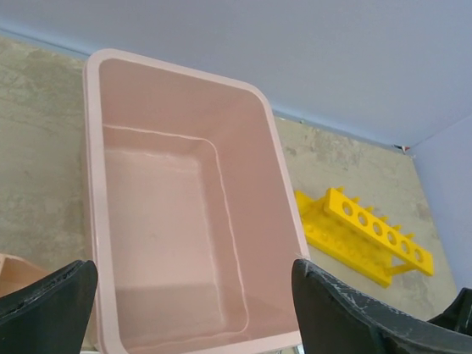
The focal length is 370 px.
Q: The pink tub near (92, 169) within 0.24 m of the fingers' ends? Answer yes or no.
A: Yes.
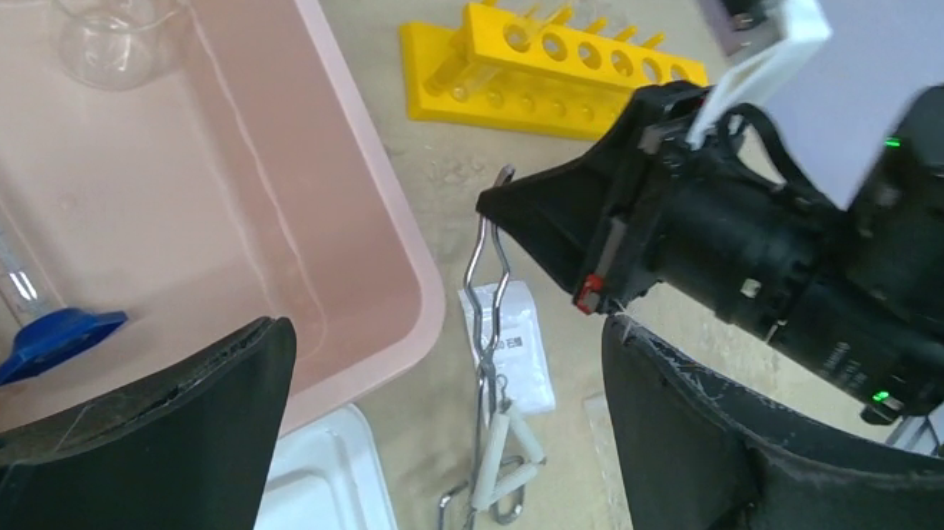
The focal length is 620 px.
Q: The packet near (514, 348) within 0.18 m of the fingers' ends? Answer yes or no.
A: No.
